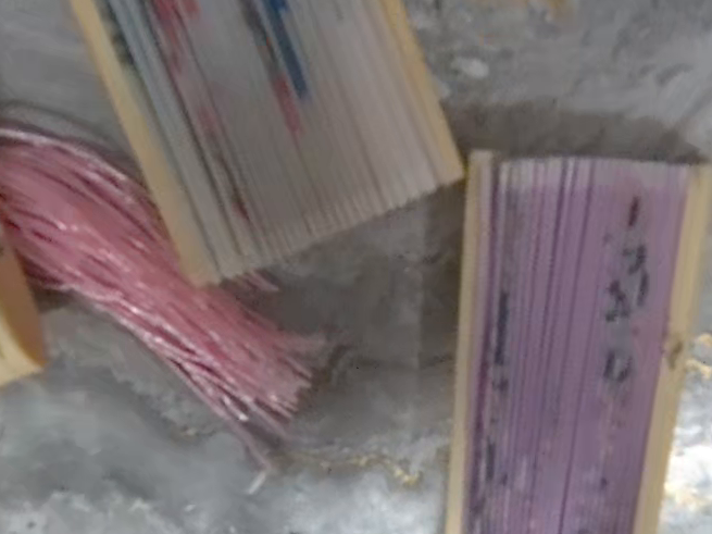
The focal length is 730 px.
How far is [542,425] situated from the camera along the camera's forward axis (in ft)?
0.338

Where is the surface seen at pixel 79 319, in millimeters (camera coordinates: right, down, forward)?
(-40, 8, 112)

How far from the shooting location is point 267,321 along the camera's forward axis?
0.109 m

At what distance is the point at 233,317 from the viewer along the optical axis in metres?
0.107

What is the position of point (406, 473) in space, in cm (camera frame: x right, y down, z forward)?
(0.8, 3.1, 11.2)

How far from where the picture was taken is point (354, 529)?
0.114m

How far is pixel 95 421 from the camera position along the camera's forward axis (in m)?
0.114

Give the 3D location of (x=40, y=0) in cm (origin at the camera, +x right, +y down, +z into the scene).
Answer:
(-4.0, -3.1, 10.4)

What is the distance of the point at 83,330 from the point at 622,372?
7.9 cm

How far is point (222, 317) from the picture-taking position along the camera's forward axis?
10.8 centimetres

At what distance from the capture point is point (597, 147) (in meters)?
0.102

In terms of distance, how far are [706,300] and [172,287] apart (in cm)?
7.8

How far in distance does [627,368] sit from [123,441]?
7.6 cm

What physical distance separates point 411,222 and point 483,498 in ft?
0.131

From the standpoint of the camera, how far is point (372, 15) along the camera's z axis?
3.71 inches

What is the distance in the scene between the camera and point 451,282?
107 millimetres
